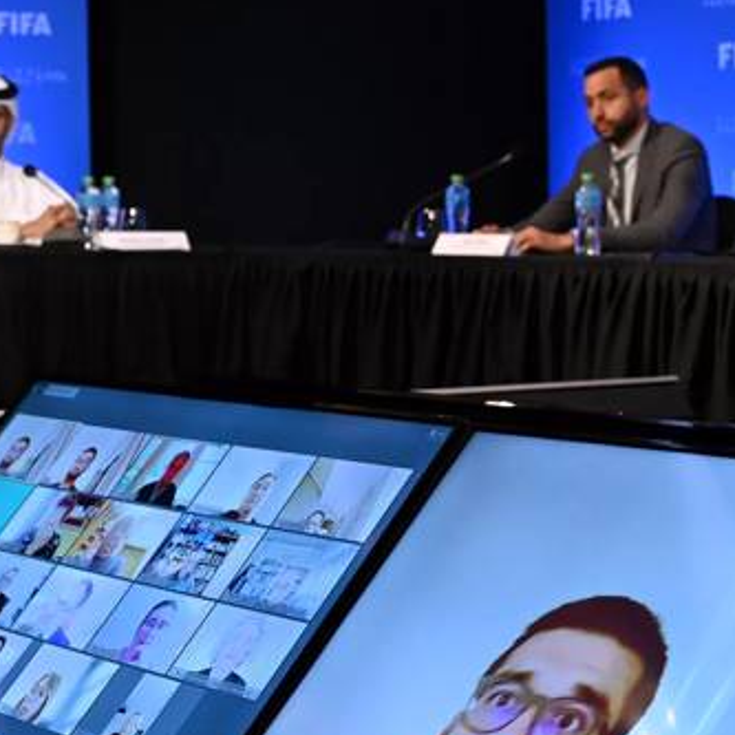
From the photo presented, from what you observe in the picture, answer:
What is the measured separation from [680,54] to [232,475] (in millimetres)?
6112

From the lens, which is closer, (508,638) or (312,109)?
(508,638)

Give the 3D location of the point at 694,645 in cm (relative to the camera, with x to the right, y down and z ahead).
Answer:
(22, 19, 152)

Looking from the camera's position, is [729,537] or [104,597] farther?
[104,597]

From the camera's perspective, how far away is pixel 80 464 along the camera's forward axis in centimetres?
225

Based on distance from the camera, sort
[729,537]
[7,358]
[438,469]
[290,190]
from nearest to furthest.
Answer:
[729,537], [438,469], [7,358], [290,190]

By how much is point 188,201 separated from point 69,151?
49cm

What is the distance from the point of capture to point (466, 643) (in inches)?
66.1

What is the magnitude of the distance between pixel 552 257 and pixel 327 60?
3.63 m

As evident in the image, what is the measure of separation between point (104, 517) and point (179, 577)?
0.18m

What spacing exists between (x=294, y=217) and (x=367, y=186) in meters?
0.31

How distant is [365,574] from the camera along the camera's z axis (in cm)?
181

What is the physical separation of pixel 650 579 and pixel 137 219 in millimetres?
4948

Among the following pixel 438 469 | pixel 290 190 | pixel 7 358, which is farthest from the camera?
pixel 290 190

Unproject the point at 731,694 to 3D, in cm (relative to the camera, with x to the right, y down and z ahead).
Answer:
(24, 21, 147)

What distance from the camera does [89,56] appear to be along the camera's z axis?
28.0ft

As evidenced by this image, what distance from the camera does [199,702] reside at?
72.9 inches

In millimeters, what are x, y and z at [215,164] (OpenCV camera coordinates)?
(-581, -775, 8431)

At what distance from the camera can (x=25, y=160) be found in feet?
27.1

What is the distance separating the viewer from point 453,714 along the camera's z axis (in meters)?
1.64

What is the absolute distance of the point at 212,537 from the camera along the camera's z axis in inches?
78.6

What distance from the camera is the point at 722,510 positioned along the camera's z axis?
1582 mm
